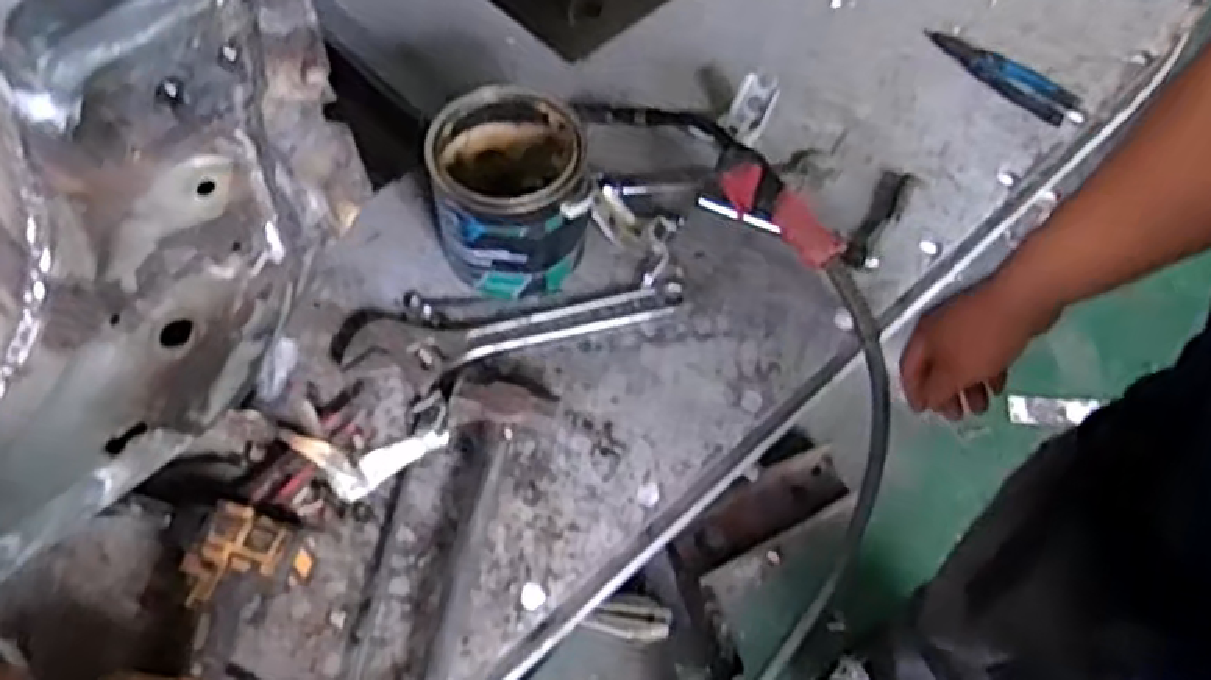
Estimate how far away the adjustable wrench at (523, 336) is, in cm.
105.9
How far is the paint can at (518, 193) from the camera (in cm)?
107.4
